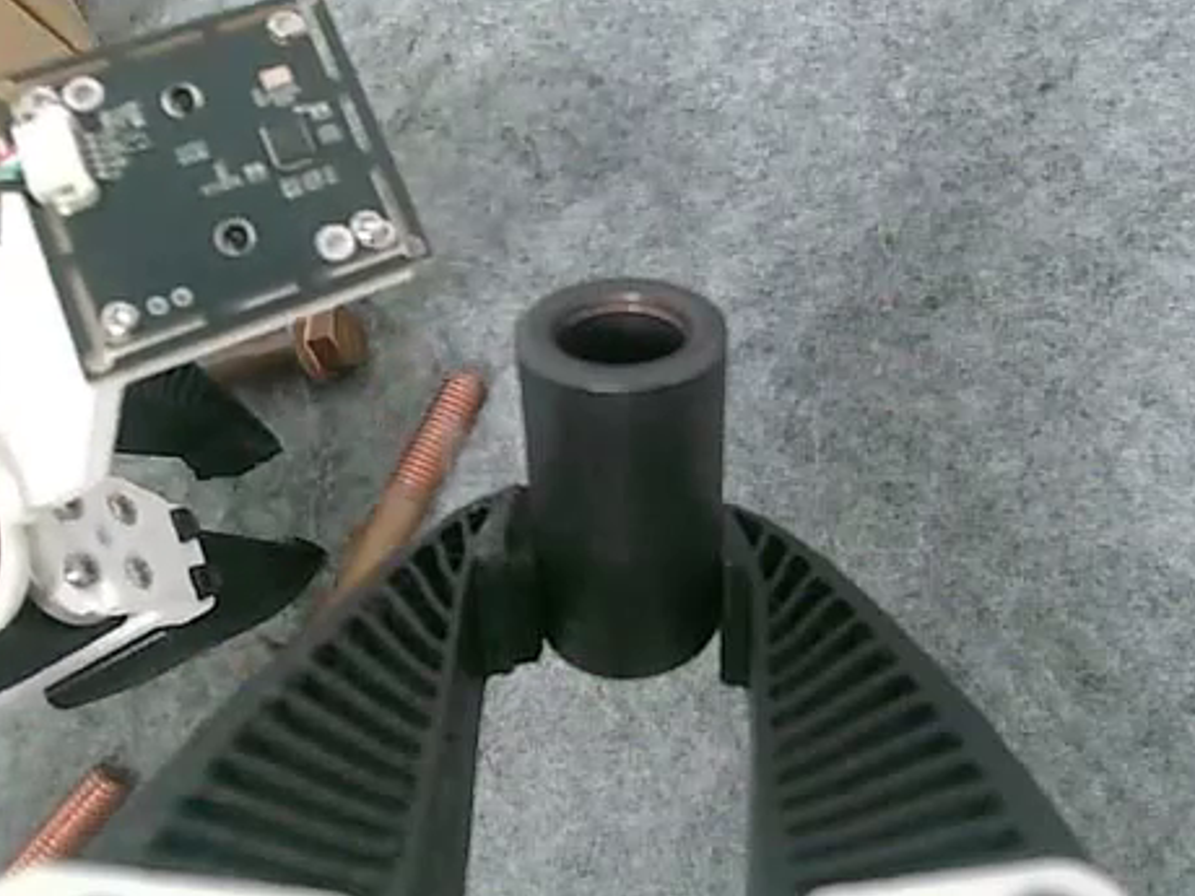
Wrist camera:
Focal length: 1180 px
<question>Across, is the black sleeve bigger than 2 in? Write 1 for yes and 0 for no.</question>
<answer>0</answer>
